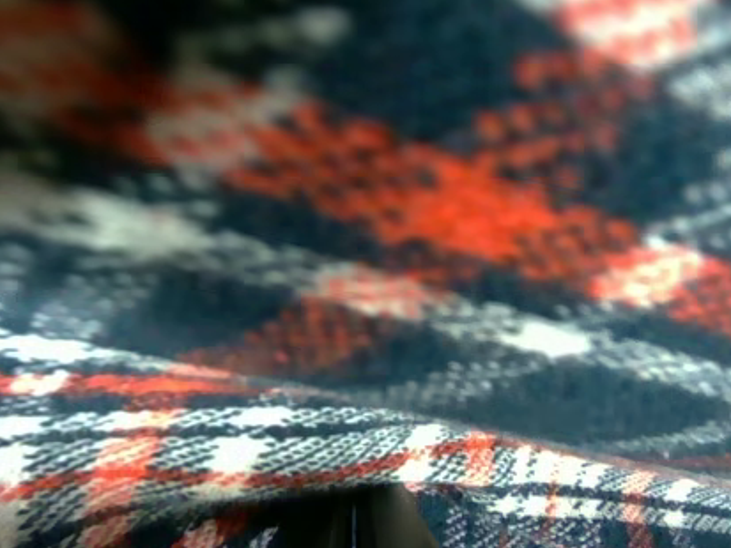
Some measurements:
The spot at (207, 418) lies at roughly 7.2 centimetres from the camera.
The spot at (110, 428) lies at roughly 7.0 centimetres from the camera.
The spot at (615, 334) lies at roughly 6.4 centimetres from the camera.
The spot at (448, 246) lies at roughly 5.3 centimetres from the camera.
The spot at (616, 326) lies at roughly 6.3 centimetres from the camera.
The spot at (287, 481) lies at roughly 7.9 centimetres from the camera.
